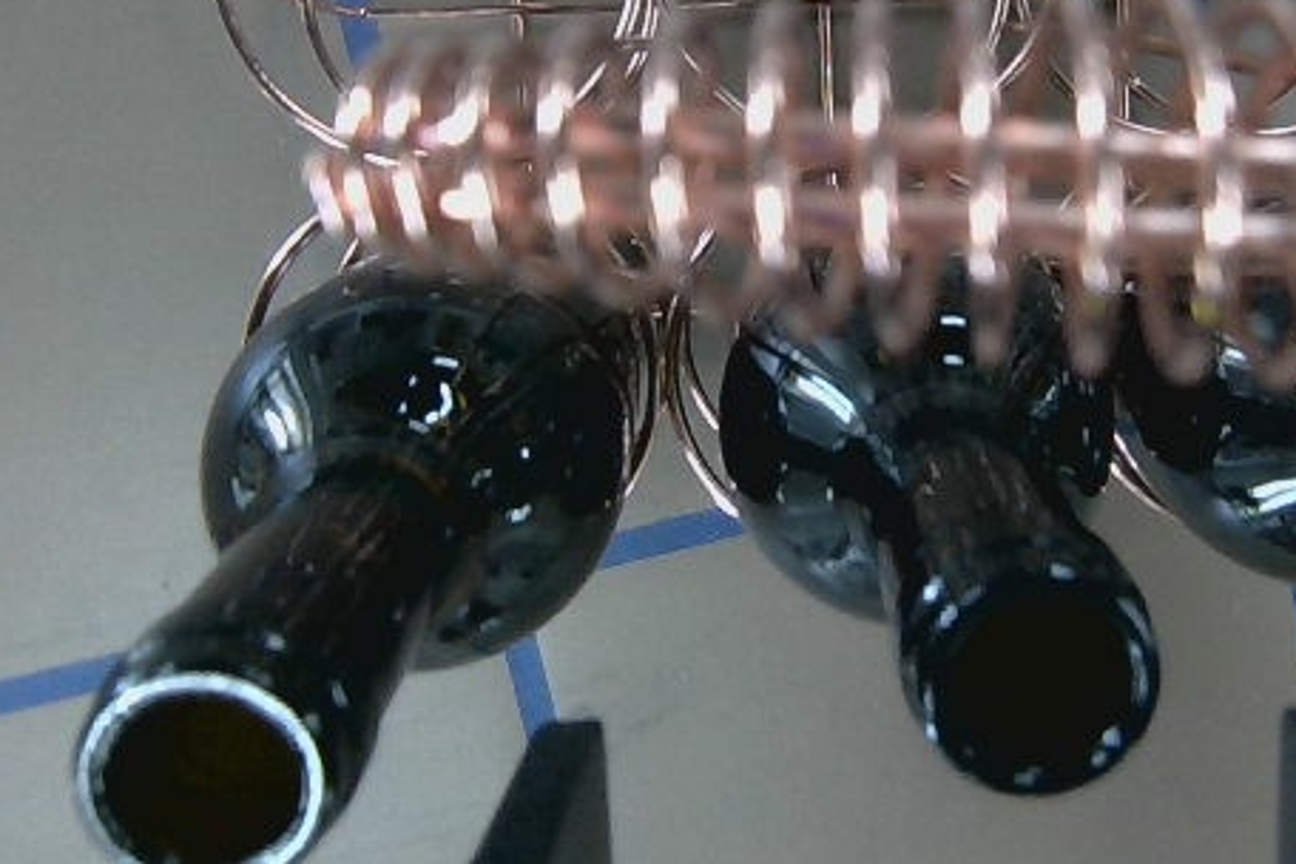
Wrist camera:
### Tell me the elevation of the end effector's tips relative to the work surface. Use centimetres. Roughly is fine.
23 centimeters.

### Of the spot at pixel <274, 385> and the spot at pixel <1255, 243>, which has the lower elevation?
The spot at pixel <274, 385>.

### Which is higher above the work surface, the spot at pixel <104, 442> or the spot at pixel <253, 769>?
The spot at pixel <253, 769>.

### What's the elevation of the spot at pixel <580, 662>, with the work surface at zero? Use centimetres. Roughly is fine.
0 centimeters.

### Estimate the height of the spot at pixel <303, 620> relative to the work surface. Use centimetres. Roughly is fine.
24 centimeters.

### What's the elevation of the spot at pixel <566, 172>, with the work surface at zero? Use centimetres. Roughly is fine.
22 centimeters.

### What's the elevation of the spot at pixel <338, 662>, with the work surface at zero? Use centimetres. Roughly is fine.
24 centimeters.

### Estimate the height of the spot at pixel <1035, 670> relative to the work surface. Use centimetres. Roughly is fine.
25 centimeters.

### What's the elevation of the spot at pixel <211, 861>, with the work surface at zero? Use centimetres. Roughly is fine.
25 centimeters.

